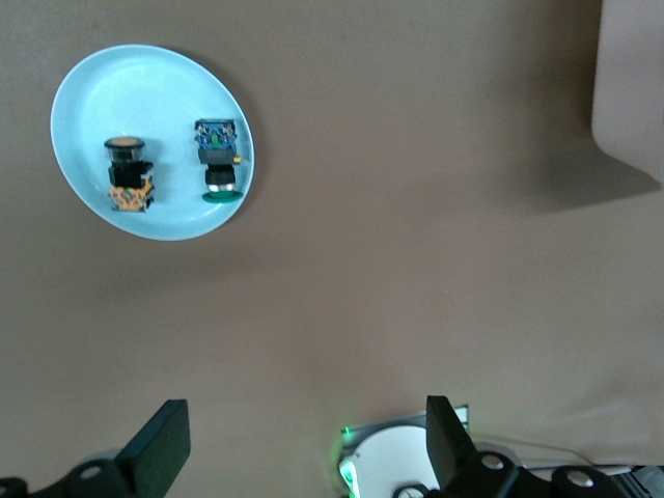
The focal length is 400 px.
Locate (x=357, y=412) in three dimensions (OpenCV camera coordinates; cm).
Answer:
(3.3, 23.3, 58.9)

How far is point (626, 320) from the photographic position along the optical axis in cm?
55.3

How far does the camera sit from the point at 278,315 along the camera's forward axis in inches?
19.68

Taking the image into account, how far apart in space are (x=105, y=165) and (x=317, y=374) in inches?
14.12

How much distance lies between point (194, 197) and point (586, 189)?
0.44 metres

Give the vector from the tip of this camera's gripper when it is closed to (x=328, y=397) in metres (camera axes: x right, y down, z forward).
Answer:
(0.001, 0.143, 0.405)

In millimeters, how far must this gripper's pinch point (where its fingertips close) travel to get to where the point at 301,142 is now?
301

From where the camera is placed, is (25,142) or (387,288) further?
(387,288)

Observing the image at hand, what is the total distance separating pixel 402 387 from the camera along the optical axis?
574 mm

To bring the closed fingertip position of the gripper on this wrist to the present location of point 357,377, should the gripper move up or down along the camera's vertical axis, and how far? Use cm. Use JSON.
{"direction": "down", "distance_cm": 10.9}

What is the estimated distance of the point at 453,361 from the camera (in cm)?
56.0

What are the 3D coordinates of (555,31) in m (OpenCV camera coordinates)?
(0.211, -0.212, 0.381)

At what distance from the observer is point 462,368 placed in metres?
0.57

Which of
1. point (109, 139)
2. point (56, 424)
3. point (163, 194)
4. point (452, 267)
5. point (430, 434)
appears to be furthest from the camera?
point (56, 424)

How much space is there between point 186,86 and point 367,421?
50.2cm

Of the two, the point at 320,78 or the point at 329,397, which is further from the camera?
the point at 329,397

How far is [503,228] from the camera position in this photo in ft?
1.55

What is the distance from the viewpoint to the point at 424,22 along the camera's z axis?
1.207ft

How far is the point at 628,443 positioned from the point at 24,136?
3.135 ft

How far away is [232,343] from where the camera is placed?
1.686 ft

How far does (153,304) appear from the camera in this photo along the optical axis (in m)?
0.48

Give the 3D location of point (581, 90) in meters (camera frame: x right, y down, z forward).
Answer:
(0.252, -0.167, 0.408)

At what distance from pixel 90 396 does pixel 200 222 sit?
30.7 centimetres

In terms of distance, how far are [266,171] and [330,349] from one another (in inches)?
9.77

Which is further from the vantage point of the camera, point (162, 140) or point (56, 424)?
point (56, 424)

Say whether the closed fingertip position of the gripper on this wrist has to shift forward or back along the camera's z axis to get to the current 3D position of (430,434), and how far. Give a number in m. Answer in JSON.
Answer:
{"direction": "back", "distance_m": 0.021}

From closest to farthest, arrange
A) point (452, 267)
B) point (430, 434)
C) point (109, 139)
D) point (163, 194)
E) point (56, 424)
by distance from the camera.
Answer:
point (430, 434) → point (109, 139) → point (163, 194) → point (452, 267) → point (56, 424)
